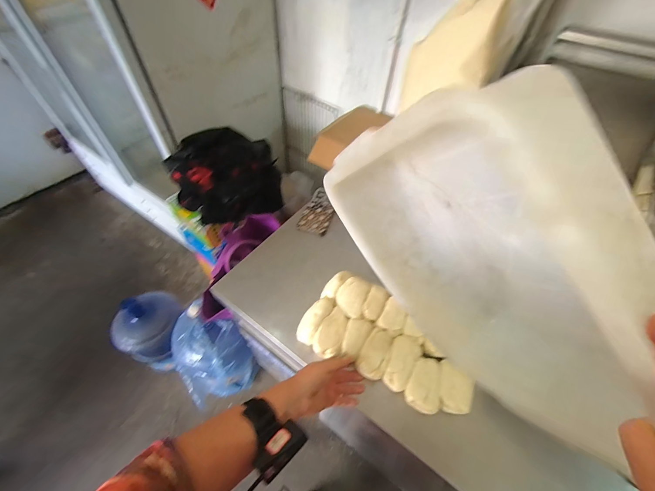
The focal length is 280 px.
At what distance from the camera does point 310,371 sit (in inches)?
18.27

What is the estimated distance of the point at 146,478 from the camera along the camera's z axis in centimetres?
29.4

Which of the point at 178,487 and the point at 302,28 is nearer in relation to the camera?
the point at 178,487

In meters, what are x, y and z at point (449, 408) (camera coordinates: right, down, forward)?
(0.213, 0.286, 0.496)

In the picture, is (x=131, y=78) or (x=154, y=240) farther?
(x=154, y=240)

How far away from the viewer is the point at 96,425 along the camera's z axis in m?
1.142

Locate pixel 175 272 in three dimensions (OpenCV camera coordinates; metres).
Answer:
(-0.900, 0.161, 1.678)

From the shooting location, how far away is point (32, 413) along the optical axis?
116.5 cm

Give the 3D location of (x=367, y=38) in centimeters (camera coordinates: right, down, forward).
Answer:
(12.8, -65.6, 89.9)

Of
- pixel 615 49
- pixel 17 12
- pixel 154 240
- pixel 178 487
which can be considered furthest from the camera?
pixel 154 240

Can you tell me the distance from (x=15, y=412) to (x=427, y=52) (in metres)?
1.880

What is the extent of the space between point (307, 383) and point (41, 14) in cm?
203.7

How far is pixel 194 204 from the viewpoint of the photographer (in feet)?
3.056

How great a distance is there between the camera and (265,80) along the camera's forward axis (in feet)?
3.726

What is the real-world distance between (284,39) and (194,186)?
0.669 metres

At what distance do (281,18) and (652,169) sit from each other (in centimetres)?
114.8

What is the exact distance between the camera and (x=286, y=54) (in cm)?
111.9

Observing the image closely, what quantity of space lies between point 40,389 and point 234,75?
1495 mm

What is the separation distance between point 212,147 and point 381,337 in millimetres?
838

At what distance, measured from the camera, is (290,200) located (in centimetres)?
116.4

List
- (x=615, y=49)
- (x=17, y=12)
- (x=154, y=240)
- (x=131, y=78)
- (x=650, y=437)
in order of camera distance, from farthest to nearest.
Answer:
(x=154, y=240) > (x=17, y=12) > (x=131, y=78) > (x=615, y=49) > (x=650, y=437)

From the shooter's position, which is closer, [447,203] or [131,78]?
[447,203]

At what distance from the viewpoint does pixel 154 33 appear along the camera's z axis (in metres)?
0.747
